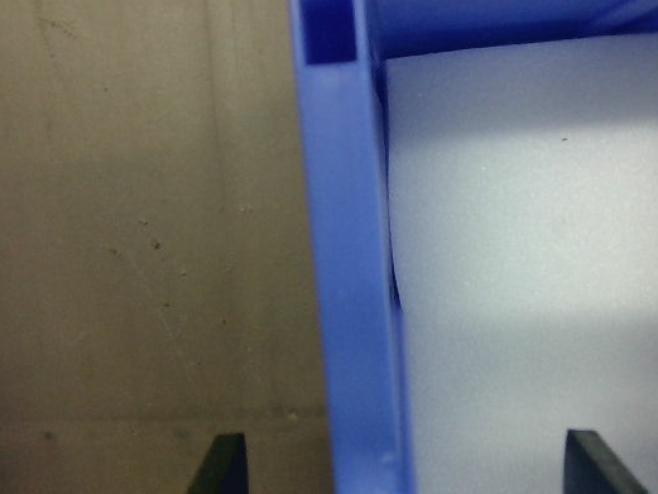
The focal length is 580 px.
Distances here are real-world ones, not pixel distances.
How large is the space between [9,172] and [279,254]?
4.45 inches

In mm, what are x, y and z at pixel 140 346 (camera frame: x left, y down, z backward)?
(78, 42, -249)

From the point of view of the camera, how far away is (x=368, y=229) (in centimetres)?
9.3

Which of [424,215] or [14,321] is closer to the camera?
[424,215]

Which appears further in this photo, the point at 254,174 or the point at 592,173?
the point at 254,174

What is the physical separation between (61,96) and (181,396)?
0.130 m

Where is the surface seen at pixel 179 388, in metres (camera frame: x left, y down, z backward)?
(0.063, 0.060, -0.251)

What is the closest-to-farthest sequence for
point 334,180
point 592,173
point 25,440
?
1. point 334,180
2. point 592,173
3. point 25,440

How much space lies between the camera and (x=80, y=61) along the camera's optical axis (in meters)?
0.229

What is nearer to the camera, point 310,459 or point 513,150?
point 513,150

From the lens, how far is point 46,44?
0.229 m

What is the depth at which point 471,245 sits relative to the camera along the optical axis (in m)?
0.206

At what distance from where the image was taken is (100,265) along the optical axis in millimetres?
244

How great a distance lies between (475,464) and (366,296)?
0.529 ft

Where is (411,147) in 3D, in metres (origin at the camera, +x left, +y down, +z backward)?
(-0.028, -0.035, -0.201)

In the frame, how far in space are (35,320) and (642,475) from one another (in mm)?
251

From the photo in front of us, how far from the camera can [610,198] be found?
0.651 ft

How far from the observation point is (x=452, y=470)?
22.7 cm

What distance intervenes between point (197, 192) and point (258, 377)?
8.0cm

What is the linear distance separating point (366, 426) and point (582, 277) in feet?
0.449

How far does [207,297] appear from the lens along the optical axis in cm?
24.2

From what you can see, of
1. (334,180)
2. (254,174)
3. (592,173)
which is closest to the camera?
(334,180)

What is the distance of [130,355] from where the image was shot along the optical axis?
9.87 inches
